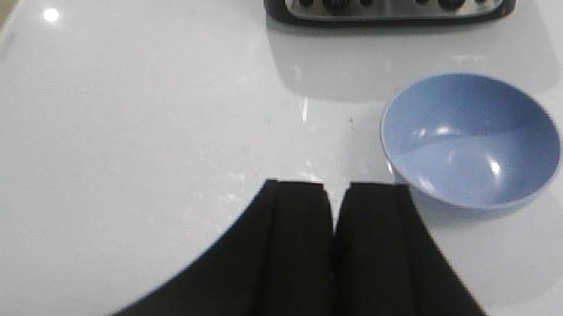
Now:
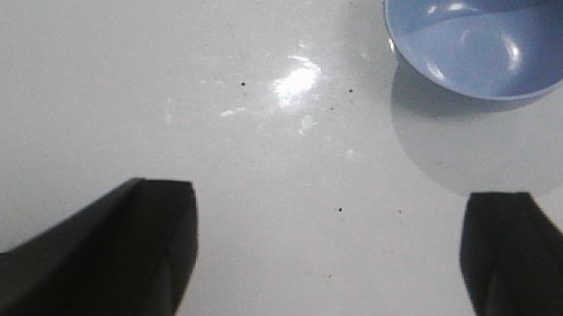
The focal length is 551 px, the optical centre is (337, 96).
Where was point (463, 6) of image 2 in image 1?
[449, 130]
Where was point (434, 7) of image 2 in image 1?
[424, 131]
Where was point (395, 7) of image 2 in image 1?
[390, 129]
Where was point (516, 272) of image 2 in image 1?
on the gripper
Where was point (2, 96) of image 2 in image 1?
[39, 210]
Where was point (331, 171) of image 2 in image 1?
hidden
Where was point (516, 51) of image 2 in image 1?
[497, 168]
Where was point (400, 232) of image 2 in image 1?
out of view
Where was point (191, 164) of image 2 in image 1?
hidden
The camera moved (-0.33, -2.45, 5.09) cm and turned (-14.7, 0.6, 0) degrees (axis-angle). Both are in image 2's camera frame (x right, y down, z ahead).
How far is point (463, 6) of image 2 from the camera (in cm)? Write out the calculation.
Same point in image 1: (449, 130)
Lens distortion: small
With the camera's turn undone = (449, 130) rotated by (14.7, -0.6, 0) degrees = (445, -13)
Parallax in y = -13 − 6 = -19 px
Pixels from centre = -13 − 96 = -109 px
Depth = (focal length × move down − pixels from centre × move ahead) ÷ parallax = (551 × (-2.45) − (-109) × 5.09) ÷ (-19) = (-1349.95 − (-554.81)) ÷ (-19) = -795.14 ÷ (-19) = 41.8 cm
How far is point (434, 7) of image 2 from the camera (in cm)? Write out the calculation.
Same point in image 1: (424, 131)
Lens distortion: small
With the camera's turn undone = (424, 131) rotated by (14.7, -0.6, 0) degrees = (419, -12)
Parallax in y = -12 − 7 = -19 px
Pixels from centre = -12 − 96 = -108 px
Depth = (focal length × move down − pixels from centre × move ahead) ÷ parallax = (551 × (-2.45) − (-108) × 5.09) ÷ (-19) = (-1349.95 − (-549.72)) ÷ (-19) = -800.23 ÷ (-19) = 42.1 cm
